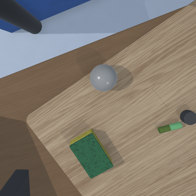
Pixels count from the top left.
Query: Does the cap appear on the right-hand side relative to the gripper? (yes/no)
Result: Yes.
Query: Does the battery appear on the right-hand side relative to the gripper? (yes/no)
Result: Yes.
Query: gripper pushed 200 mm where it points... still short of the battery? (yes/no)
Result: Yes.
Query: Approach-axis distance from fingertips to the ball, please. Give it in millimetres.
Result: Approximately 287 mm.
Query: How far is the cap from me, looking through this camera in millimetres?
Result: Approximately 421 mm.
